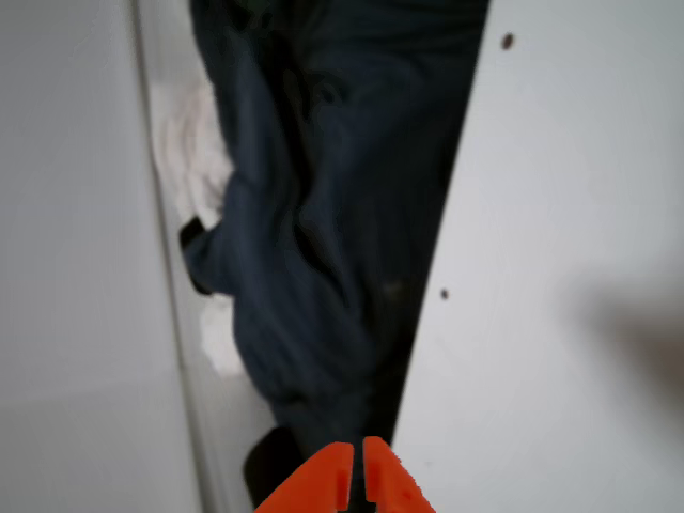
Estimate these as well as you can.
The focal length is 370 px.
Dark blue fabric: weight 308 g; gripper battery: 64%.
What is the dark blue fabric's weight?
The dark blue fabric weighs 308 g.

How far back is the surface at (81, 266) relative to the spot located at (565, 267), as seen by the camera?
About 91.1cm.

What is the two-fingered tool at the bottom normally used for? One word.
Gripping

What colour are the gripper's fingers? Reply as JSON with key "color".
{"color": "orange"}

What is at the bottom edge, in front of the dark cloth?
The orange gripper fingers

